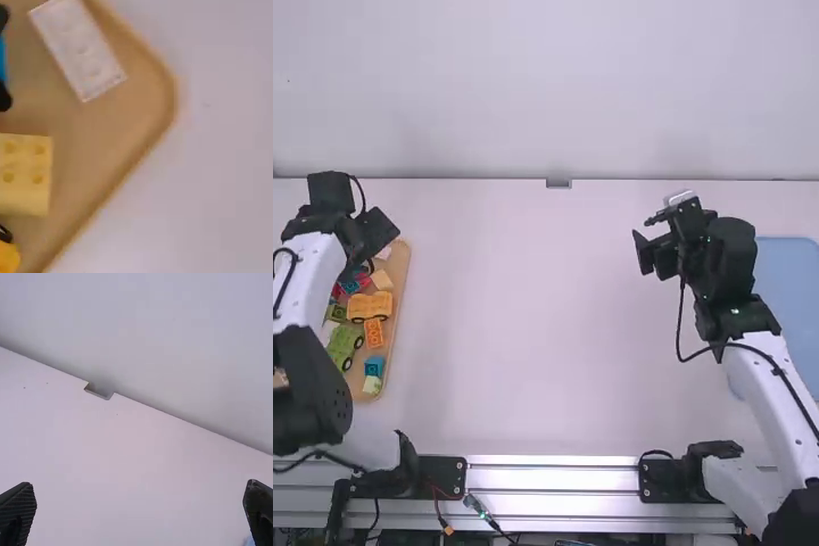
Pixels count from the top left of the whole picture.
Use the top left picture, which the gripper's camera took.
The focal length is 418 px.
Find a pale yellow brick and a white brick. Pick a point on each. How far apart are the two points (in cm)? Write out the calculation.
Pale yellow brick: at (23, 175), depth ~ 23.5 cm
White brick: at (78, 47), depth ~ 25.3 cm
Gap across the image ~ 8.2 cm
Depth gap = 25.3 - 23.5 = 1.8 cm
Distance = sqrt(gap across the image**2 + depth gap**2) = sqrt(8.2**2 + 1.8**2) = 8.4 cm
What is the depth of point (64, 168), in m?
0.259
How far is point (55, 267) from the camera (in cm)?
25.6
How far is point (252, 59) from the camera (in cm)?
29.0
